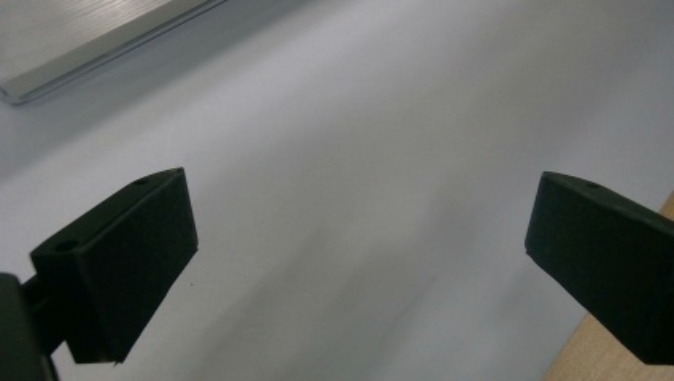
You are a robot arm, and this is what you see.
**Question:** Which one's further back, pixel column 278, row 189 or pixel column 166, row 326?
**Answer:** pixel column 278, row 189

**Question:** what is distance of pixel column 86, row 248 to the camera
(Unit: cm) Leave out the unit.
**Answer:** 5.7

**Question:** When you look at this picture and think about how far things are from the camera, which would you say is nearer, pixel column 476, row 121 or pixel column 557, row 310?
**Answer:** pixel column 557, row 310

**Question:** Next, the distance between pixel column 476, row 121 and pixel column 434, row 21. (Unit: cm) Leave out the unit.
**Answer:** 7.9

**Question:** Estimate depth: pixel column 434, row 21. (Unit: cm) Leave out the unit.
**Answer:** 20.6

